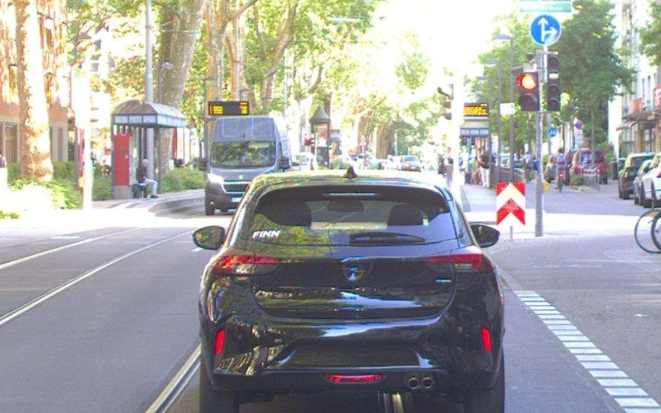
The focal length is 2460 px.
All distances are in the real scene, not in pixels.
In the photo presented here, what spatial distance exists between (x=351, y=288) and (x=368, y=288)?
0.29 ft

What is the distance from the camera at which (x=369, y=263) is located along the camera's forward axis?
12951mm

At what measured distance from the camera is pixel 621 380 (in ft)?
56.2

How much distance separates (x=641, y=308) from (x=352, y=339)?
12.6m

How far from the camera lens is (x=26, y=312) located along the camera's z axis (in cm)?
2429

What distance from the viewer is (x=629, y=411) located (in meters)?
15.0

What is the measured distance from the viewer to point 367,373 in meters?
12.7

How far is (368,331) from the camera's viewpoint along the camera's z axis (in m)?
12.8

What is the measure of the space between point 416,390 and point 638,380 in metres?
4.68

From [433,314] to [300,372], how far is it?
750mm

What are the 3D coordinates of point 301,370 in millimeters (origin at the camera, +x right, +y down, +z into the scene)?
(-150, 834, 12646)

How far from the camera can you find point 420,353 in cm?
1278

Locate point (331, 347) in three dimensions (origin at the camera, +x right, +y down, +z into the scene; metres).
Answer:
(0.01, 0.73, 12.78)

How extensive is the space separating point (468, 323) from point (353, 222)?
84cm

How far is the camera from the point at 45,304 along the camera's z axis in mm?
25454

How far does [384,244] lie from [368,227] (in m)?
0.24

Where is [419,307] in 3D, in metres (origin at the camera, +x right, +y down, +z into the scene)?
(0.47, 0.53, 12.90)

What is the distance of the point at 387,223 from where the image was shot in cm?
1316
